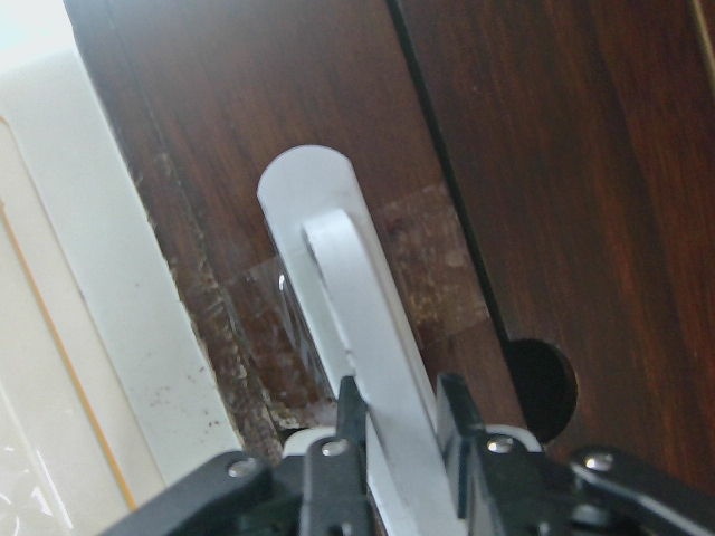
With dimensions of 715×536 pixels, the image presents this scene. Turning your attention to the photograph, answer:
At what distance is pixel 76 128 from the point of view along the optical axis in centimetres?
15.6

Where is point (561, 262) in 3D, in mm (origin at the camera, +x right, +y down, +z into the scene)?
(66, -1, 177)

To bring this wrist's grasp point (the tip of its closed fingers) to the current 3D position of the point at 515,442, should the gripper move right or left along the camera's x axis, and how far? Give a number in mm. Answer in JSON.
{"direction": "right", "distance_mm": 20}

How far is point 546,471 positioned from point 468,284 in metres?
0.07

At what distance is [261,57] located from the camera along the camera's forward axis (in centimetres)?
15.7

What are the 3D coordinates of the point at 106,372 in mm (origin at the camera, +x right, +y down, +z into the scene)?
(-81, 33, 163)

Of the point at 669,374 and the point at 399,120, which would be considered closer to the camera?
the point at 399,120

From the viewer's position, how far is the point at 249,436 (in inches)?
6.51

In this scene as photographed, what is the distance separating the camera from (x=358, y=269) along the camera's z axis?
5.07 inches

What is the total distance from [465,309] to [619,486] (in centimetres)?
8.3

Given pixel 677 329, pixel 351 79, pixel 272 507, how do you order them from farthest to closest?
pixel 677 329, pixel 351 79, pixel 272 507

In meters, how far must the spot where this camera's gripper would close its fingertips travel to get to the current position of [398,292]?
0.03

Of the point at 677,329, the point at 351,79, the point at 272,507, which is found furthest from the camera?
the point at 677,329

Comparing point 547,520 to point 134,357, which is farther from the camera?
point 134,357

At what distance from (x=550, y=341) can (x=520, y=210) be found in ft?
0.15

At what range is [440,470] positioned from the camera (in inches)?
5.28

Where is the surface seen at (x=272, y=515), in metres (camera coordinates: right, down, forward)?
(-0.018, 0.049, 0.102)

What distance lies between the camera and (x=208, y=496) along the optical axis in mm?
94

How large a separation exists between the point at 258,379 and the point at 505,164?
10.5 centimetres

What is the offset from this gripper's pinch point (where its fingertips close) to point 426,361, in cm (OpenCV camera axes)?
(0.8, -0.7, 1.3)

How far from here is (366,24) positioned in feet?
0.53

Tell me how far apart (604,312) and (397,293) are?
7.4 centimetres

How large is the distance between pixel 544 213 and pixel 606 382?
2.50 inches

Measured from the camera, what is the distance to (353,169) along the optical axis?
0.16 meters

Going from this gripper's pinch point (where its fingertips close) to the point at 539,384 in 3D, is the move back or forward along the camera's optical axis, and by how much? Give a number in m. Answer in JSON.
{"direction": "forward", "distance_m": 0.021}

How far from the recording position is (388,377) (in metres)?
0.13
